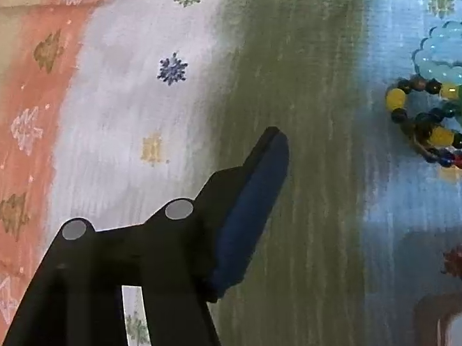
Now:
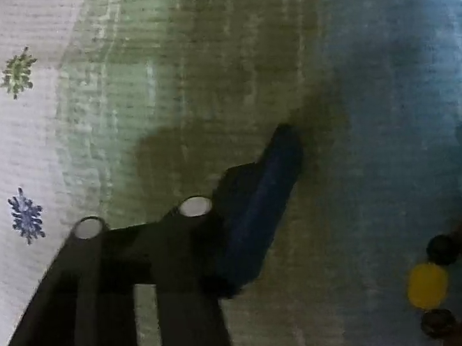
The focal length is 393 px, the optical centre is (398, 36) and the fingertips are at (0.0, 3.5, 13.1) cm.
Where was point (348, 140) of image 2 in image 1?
[368, 39]
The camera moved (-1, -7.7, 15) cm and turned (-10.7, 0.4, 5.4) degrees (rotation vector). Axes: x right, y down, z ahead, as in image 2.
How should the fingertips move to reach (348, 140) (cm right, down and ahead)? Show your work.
In image 1: (368, 39)
Lens distortion: small
Without the rotation = (368, 39) rotated by (10.7, -0.4, -5.4) degrees = (362, -32)
Disparity in y = -32 − 140 = -172 px
Pixels from centre = -32 − 36 = -68 px
Depth = (focal length × move down − pixels from centre × move ahead) / disparity = (393 × (-7.7) − (-68) × 15) / (-172) = (-3026.1 − (-1020)) / (-172) = -2006.1 / (-172) = 11.7 cm
Right of the camera = (x − centre x) × depth / focal length = (348 − 398) × 11.7 / 393 = -1.5 cm
Down from the camera = (y − centre y) × depth / focal length = (140 − 36) × 11.7 / 393 = 3.1 cm
From the fingertips = (right, down, depth) − fingertips = (-1.5, 3.1, 11.7) − (0.0, 3.5, 13.1) = (-1.5, -0.4, -1.4) cm
Would the fingertips close on that exact spot? yes
